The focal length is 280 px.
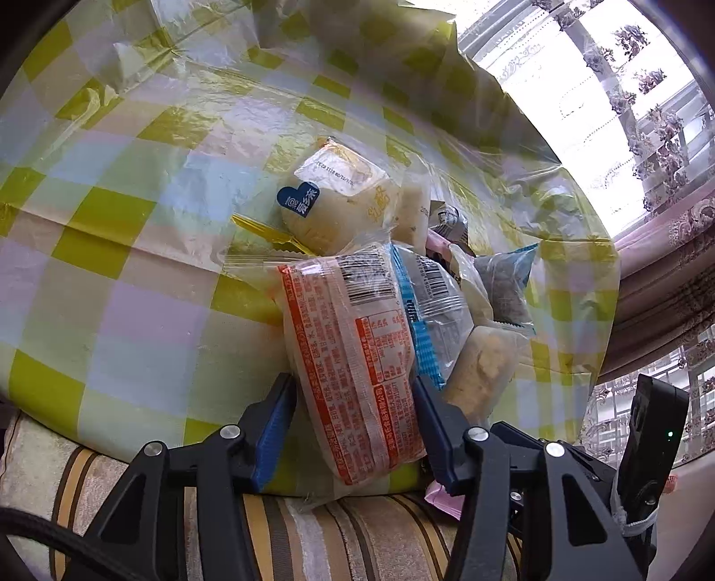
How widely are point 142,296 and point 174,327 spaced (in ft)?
0.082

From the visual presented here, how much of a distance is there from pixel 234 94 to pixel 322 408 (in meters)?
0.288

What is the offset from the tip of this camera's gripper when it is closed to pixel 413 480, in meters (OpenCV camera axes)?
(0.038, 0.073, 0.016)

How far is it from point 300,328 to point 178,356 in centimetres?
6.7

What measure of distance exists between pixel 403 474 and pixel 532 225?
48.0 centimetres

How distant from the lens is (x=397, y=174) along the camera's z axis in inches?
10.41

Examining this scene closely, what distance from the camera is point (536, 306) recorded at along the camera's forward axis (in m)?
0.340

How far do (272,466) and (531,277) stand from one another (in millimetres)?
430

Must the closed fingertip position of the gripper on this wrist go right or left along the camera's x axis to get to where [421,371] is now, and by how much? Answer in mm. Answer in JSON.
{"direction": "right", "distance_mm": 31}

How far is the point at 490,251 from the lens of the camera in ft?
1.025

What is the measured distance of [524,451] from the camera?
0.220 ft

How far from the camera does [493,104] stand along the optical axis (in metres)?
0.385

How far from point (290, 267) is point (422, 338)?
0.069 meters

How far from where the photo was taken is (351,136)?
253 mm

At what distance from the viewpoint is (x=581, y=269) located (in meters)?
0.369

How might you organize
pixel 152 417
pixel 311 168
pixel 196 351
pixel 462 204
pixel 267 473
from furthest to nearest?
pixel 462 204
pixel 311 168
pixel 196 351
pixel 152 417
pixel 267 473

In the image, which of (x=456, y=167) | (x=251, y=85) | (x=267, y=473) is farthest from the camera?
(x=456, y=167)

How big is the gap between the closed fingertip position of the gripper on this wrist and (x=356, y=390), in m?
0.034

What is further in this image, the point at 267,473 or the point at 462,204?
the point at 462,204

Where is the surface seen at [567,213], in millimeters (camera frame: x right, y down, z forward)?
(428, -190, 401)

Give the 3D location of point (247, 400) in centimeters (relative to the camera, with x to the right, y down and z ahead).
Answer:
(-5.1, 4.4, 12.1)

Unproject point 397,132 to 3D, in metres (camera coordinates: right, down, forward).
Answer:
(0.062, -0.242, 0.318)

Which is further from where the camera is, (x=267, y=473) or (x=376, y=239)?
(x=376, y=239)

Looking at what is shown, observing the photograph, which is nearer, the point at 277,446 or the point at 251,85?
the point at 277,446

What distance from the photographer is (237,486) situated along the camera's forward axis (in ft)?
0.200

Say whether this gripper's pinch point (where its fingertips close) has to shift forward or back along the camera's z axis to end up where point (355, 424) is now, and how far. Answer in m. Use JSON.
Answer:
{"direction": "back", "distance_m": 0.035}

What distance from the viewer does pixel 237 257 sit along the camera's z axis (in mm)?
142
